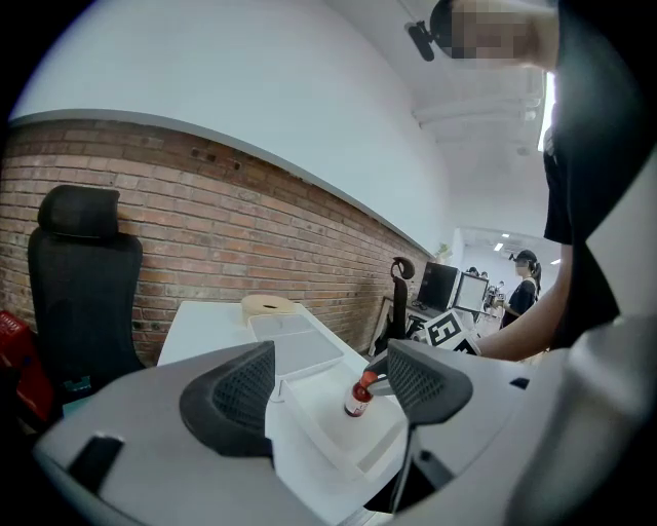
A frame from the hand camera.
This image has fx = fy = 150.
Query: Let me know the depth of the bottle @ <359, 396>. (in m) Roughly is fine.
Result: The depth is 0.25 m.
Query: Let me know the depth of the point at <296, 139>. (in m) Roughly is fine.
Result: The depth is 0.59 m.
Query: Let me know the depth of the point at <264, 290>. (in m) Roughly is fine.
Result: The depth is 0.79 m.
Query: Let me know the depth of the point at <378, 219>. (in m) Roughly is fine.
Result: The depth is 1.20 m.
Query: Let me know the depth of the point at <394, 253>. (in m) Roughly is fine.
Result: The depth is 1.62 m.
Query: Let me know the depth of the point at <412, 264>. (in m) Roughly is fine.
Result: The depth is 1.03 m.
